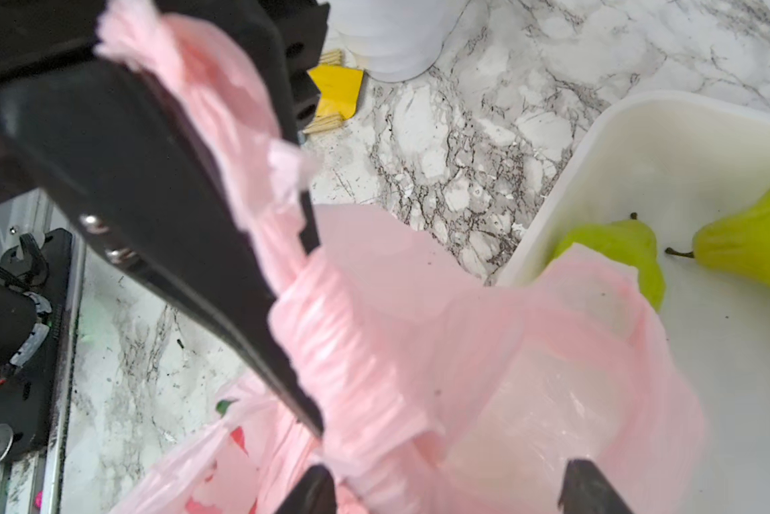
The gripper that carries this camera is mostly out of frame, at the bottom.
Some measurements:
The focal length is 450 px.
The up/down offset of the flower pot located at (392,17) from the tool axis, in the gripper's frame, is 2.8 in up.
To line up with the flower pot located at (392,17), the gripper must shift left.
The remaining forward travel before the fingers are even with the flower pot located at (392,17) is 14.2 in.
